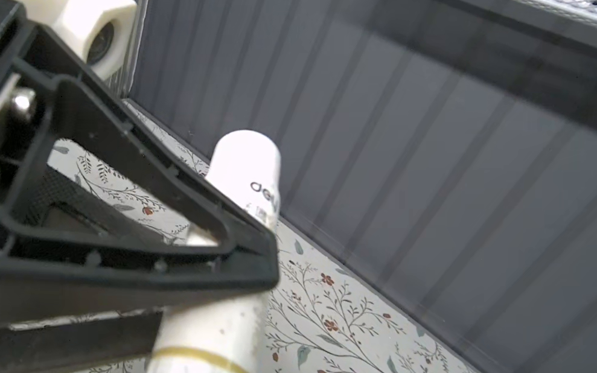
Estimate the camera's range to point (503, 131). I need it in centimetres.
Around 53.2 centimeters
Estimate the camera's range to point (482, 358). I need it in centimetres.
Around 60.2 centimeters
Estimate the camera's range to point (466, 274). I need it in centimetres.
Around 58.8 centimeters
